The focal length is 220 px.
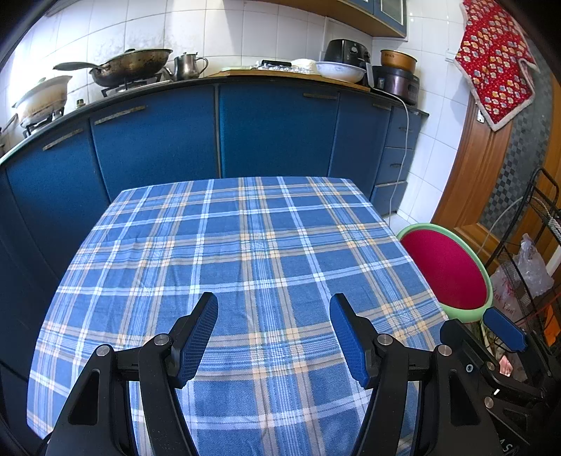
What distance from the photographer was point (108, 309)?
19.9 cm

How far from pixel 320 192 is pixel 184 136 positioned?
419mm

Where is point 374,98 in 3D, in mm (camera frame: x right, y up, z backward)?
(433, 619, -730)

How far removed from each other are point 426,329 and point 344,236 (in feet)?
0.598

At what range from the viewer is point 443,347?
6.0 cm

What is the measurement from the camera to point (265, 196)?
0.402 m

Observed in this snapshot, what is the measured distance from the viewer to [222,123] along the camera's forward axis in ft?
1.832

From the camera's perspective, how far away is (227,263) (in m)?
0.271

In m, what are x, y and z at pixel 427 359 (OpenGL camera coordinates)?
(0.063, -0.050, -0.063)

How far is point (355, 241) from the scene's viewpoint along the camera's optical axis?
12.21 inches

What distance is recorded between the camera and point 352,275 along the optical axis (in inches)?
10.26

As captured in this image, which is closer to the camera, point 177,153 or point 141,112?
point 141,112

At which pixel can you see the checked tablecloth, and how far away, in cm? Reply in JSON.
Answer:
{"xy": [245, 253], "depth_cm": 28.6}

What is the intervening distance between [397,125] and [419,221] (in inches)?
27.84

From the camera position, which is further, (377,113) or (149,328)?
(377,113)

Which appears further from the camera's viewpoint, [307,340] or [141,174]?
[141,174]

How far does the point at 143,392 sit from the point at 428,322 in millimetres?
278

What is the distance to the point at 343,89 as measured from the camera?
25.39 inches
